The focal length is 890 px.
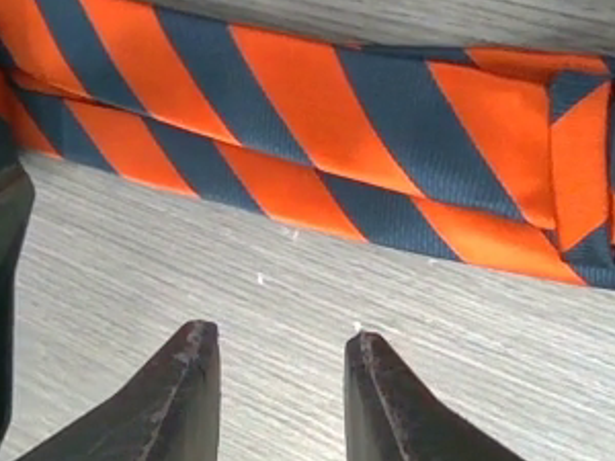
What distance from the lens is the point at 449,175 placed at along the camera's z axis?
8.19 inches

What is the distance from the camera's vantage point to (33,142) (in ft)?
0.978

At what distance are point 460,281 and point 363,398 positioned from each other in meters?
0.134

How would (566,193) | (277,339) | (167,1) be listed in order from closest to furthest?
(566,193), (167,1), (277,339)

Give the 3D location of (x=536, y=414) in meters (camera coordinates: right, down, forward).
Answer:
(0.063, 0.051, 0.243)

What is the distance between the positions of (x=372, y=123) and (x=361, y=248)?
0.154ft

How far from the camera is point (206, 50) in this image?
0.768ft

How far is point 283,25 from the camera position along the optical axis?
232mm

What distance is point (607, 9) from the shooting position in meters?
0.187

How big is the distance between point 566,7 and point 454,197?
49mm

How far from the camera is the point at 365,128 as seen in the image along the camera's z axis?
8.53 inches

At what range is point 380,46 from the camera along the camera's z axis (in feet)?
0.706

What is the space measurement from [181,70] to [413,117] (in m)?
0.070

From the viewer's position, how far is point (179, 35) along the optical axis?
0.236 metres

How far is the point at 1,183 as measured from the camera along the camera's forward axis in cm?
23.6

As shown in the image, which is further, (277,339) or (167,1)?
(277,339)

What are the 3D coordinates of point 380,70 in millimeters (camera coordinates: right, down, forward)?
(17, -38, 211)

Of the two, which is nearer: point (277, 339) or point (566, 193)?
point (566, 193)

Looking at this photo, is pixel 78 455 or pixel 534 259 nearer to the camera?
pixel 78 455

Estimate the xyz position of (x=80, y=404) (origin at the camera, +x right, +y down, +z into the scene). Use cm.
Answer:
(-9.3, 7.2, 36.4)

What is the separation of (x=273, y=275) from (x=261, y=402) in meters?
0.054

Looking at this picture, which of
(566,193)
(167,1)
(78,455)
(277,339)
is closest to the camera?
(78,455)

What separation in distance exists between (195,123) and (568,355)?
0.387 ft
